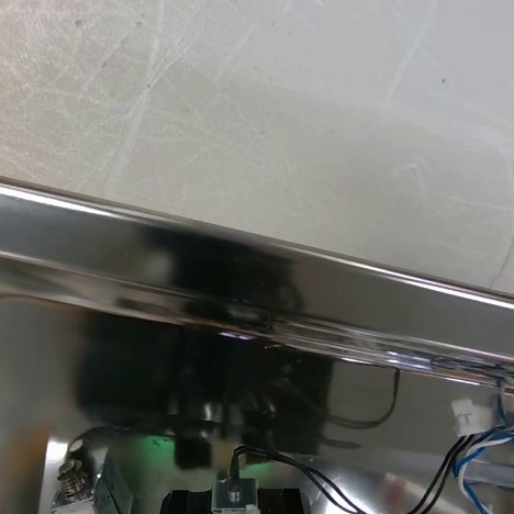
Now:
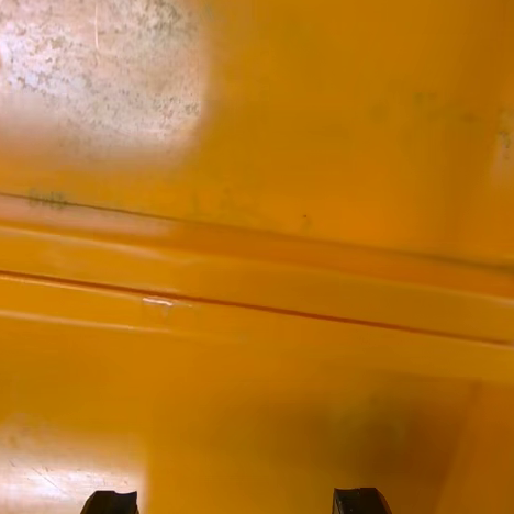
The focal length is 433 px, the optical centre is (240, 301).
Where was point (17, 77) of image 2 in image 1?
out of view
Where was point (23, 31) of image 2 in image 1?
out of view
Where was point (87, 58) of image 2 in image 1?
out of view
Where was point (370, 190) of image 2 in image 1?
out of view
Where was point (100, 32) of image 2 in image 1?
out of view
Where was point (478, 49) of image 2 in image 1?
out of view
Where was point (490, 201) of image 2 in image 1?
out of view
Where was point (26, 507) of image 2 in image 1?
out of view
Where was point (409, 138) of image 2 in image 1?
out of view
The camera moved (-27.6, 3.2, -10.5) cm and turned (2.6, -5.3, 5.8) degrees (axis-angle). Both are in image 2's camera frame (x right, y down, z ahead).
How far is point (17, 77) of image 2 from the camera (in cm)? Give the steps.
In image 1: out of view, so can't triangulate
Depth ≈ 18.4 cm
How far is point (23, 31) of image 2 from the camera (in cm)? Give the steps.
In image 1: out of view, so can't triangulate
Depth ≈ 18.0 cm
